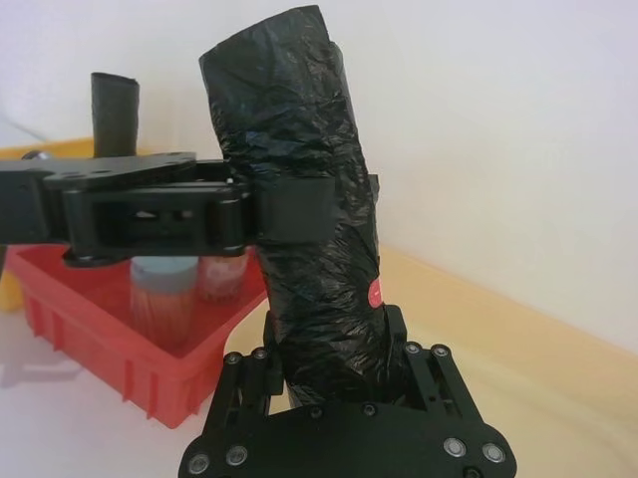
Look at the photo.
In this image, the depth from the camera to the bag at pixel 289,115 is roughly 0.120 m.
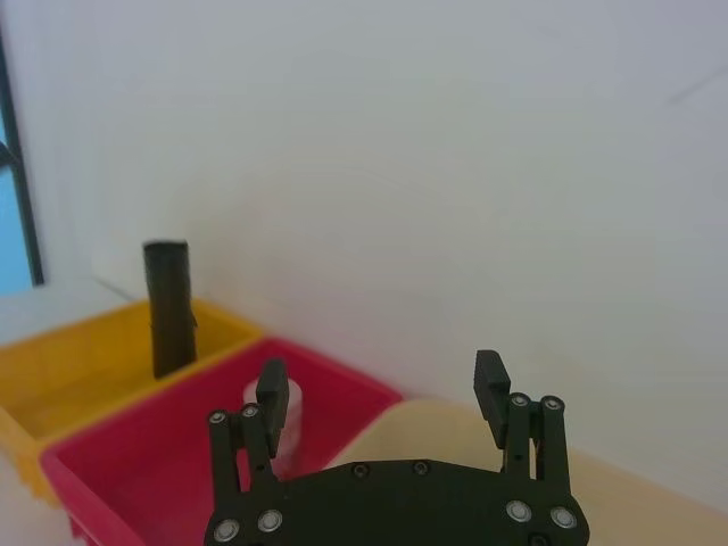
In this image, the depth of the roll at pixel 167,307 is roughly 0.463 m.
